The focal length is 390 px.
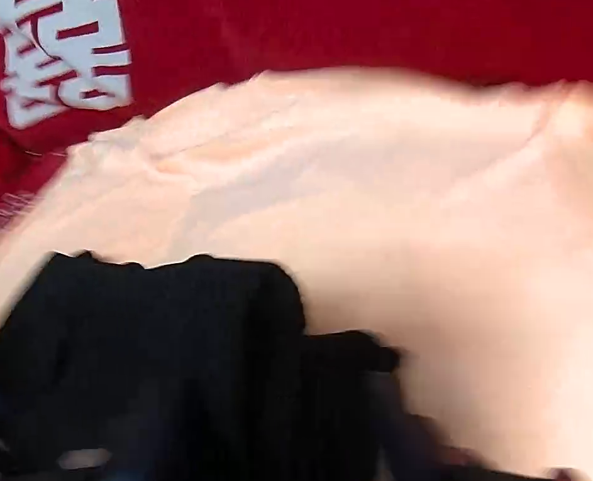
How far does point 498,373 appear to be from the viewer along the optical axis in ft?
0.51

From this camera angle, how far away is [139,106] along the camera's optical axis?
52.3cm

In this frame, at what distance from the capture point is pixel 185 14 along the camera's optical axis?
439mm

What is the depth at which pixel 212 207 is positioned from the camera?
336 mm

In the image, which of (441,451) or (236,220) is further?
(236,220)

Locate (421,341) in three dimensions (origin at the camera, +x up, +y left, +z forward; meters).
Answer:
(-0.048, -0.062, 0.179)

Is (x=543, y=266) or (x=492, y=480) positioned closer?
(x=492, y=480)

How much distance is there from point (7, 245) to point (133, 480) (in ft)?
1.57

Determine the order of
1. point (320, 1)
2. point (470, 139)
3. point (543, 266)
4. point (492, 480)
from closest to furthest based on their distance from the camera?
point (492, 480), point (543, 266), point (470, 139), point (320, 1)

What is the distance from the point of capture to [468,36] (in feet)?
1.06

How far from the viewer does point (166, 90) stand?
1.637ft

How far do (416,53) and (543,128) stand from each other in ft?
0.52

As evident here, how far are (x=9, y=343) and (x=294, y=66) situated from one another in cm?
41.2

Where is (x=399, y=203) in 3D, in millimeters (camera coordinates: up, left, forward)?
(27, -71, 262)

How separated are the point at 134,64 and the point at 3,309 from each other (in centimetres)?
37.5

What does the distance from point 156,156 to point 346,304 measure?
32.7 cm

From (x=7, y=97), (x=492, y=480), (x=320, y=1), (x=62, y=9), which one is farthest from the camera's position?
(x=7, y=97)

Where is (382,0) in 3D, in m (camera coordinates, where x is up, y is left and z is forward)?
(0.253, -0.092, 0.344)

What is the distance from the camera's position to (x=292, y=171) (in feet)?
1.08

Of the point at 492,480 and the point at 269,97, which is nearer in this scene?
the point at 492,480

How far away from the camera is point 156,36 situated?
462 millimetres

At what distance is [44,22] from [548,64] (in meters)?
0.71

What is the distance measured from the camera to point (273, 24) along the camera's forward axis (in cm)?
41.4
